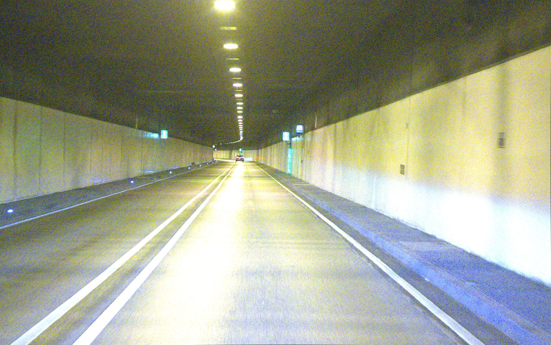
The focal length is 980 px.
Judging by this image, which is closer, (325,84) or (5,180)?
(5,180)

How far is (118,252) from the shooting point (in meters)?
15.1

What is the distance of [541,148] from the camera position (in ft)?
37.0

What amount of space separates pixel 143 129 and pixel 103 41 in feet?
81.3

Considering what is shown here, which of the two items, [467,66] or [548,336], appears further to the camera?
[467,66]

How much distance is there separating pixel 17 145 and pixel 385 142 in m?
9.60

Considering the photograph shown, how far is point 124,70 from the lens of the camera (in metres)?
41.2

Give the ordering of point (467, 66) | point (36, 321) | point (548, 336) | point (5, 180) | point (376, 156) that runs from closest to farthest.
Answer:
point (548, 336) → point (36, 321) → point (467, 66) → point (5, 180) → point (376, 156)

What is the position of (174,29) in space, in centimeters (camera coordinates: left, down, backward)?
(271, -376, -2678)

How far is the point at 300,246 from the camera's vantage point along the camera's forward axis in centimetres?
1623

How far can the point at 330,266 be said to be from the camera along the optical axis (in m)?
13.5

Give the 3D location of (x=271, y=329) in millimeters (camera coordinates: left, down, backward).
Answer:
(22, 1401, -8683)

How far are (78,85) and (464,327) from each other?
2726 centimetres

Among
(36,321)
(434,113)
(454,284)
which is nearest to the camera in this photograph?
(36,321)

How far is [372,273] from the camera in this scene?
12.7 meters

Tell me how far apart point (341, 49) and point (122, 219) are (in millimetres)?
11993

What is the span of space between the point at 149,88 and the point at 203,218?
3132cm

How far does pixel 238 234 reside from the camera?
18.7m

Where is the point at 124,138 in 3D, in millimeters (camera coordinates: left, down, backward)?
(7170, -1463, -47281)

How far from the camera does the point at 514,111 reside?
12.6m

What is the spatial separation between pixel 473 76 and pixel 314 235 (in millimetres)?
4835

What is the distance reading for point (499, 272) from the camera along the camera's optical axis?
1200 cm
